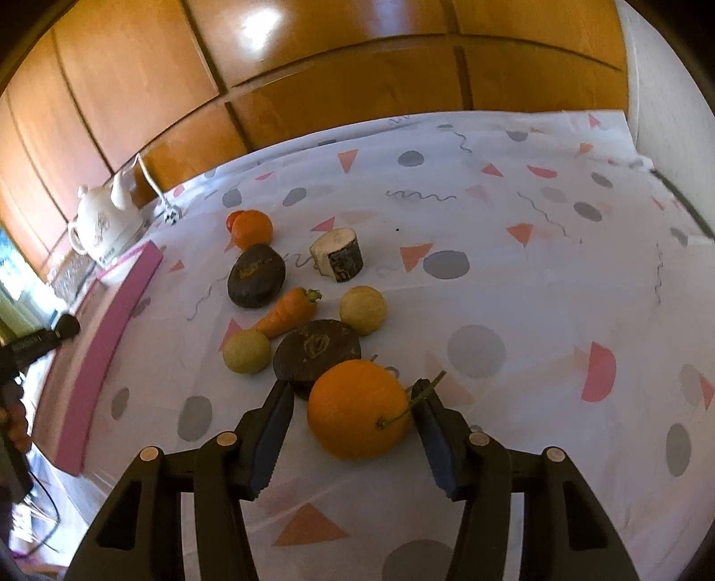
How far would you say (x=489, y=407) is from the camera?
0.107 meters

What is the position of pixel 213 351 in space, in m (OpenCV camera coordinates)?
(-0.094, 0.028, 0.170)

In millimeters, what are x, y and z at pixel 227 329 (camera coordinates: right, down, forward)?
(-88, 13, 181)

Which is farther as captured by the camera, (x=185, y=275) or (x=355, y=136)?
(x=355, y=136)

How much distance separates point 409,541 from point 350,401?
0.065m

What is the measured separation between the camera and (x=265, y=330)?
6.29 inches

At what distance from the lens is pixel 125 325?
0.226 m

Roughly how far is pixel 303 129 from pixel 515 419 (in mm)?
480

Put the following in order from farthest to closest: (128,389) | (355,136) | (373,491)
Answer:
(355,136) → (128,389) → (373,491)

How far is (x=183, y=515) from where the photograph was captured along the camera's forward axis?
98 mm

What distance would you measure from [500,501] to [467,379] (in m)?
0.075

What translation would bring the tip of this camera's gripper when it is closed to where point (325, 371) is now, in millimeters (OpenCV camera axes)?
(-11, -13, -22)

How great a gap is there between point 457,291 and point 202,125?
51.9 cm

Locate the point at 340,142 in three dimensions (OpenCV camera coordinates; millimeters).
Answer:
(-17, -254, 356)

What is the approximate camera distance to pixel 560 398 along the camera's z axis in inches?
3.78

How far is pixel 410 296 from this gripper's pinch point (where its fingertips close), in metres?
0.064

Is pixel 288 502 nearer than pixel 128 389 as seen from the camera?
Yes

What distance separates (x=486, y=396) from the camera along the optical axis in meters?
0.111

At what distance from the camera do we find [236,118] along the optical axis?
36.5 cm

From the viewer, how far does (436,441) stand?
79mm

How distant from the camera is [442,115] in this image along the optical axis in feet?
1.075

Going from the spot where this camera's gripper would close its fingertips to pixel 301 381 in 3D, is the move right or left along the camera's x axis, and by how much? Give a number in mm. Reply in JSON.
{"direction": "left", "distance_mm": 23}

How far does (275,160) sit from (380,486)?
44.5 cm

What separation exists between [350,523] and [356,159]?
0.320 metres

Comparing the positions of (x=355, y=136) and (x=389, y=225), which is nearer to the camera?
(x=389, y=225)

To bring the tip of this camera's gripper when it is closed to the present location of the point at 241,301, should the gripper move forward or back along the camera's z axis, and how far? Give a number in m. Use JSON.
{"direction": "forward", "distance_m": 0.052}

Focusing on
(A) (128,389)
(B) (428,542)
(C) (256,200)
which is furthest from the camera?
(C) (256,200)
